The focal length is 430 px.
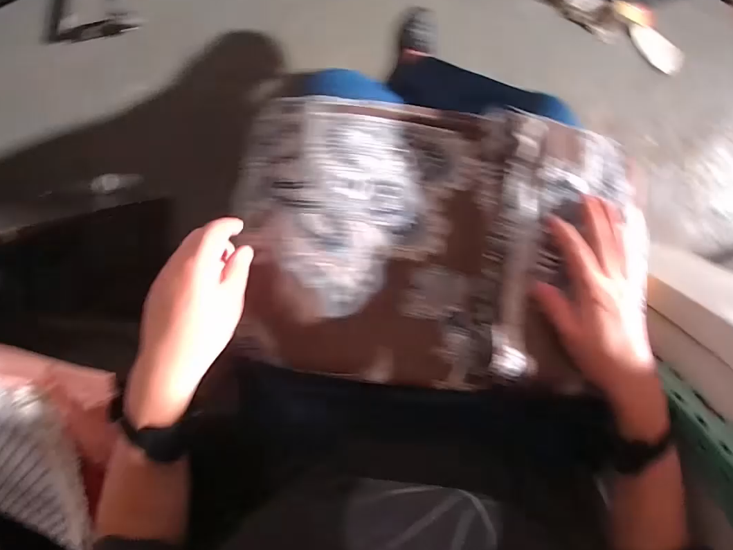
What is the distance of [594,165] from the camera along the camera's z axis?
1.177 ft

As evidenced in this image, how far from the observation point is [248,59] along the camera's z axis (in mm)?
1090

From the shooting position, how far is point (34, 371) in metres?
0.355

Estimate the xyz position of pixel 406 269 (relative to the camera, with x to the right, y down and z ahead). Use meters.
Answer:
(0.036, -0.005, 0.380)

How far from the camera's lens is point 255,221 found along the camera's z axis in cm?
39.0

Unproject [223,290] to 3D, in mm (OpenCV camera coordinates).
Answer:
(-114, 13, 329)

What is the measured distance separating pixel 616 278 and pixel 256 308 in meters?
0.327

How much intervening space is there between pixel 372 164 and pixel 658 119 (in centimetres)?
124.6

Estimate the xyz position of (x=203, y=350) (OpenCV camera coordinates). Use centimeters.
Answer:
(-12.7, 6.0, 31.3)

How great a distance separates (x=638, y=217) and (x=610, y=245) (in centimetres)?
7.9

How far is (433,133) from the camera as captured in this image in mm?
391

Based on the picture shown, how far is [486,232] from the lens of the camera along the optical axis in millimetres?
366

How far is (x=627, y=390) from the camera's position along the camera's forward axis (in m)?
0.297

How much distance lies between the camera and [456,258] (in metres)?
0.380

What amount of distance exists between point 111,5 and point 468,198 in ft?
3.920

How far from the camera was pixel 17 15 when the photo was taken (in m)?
0.869
